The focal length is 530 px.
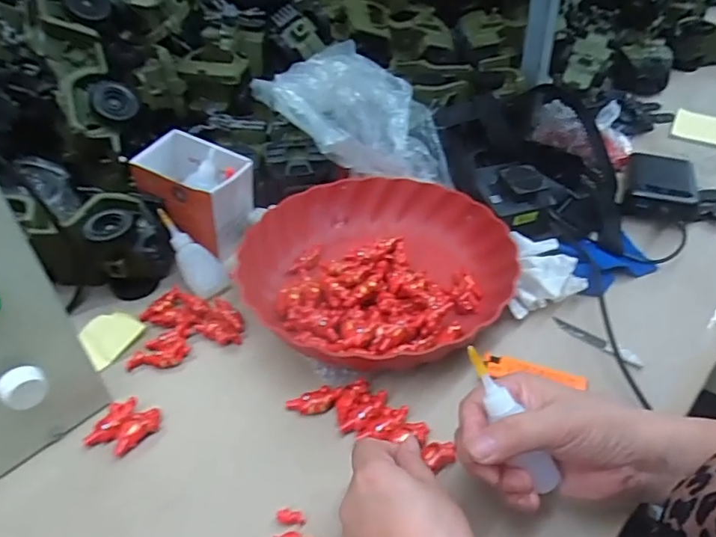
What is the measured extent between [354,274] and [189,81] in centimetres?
32.5

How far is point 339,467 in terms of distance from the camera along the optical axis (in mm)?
376

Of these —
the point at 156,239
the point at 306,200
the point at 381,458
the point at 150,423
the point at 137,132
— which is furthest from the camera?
the point at 137,132

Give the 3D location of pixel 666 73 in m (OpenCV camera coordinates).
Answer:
(0.544, -0.344, 0.920)

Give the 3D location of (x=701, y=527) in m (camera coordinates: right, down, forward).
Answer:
(0.159, 0.120, 0.241)

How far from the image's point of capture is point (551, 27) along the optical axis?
0.77 meters

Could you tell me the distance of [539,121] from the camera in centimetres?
75.2

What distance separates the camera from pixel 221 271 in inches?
20.63

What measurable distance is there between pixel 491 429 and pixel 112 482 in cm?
26.2

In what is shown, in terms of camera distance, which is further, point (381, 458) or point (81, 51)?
point (81, 51)

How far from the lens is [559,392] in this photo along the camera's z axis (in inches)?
12.85

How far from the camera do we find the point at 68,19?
56.7 centimetres

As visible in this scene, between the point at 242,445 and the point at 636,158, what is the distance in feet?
2.00

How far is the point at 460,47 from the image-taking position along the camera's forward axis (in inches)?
34.29

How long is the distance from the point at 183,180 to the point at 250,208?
0.257ft

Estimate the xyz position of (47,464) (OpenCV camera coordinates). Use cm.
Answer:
(-21.9, 13.9, 38.4)

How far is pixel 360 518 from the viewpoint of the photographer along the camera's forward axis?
0.28 m

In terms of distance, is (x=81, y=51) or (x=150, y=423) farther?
(x=81, y=51)

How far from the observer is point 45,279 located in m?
0.34

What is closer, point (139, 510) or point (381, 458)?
point (381, 458)

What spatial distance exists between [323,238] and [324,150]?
9.7 centimetres

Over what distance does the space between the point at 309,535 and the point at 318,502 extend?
0.02 metres

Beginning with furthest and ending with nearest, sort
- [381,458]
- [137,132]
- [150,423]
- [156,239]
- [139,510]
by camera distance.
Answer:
[137,132] → [156,239] → [150,423] → [139,510] → [381,458]
